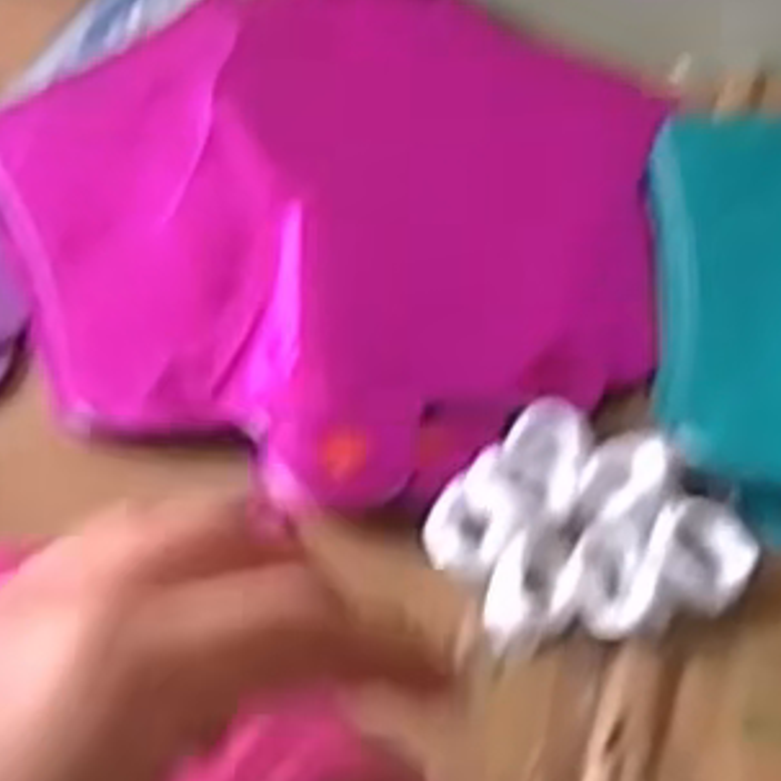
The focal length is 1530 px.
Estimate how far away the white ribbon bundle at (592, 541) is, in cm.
42.4
